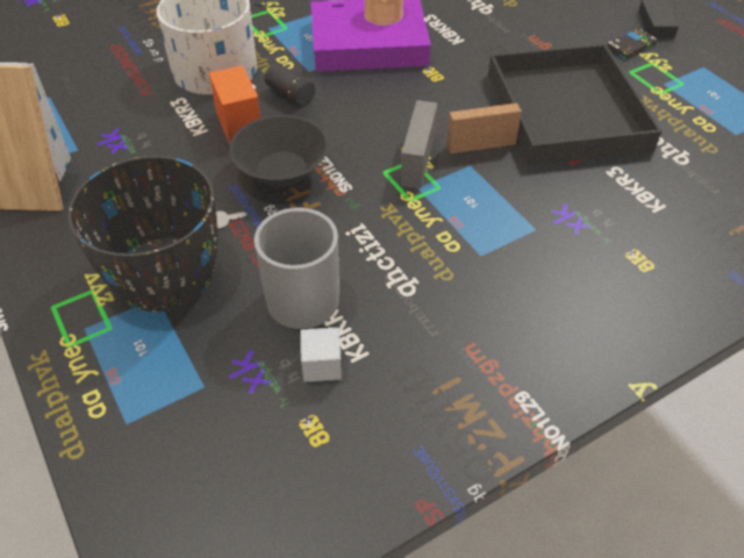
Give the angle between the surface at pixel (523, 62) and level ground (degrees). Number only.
90
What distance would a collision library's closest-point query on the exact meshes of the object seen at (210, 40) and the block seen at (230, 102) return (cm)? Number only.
4
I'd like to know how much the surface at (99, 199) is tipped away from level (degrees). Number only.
86
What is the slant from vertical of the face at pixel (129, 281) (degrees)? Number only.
7
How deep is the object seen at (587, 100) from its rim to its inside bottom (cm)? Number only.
3
